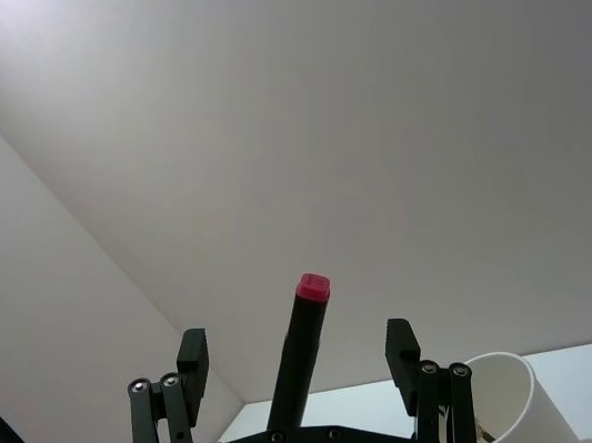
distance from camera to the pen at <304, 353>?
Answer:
6.4 in
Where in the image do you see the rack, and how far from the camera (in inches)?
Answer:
Not in this picture
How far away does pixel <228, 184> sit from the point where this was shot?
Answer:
22.9 in
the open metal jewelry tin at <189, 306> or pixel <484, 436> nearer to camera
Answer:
Not in frame
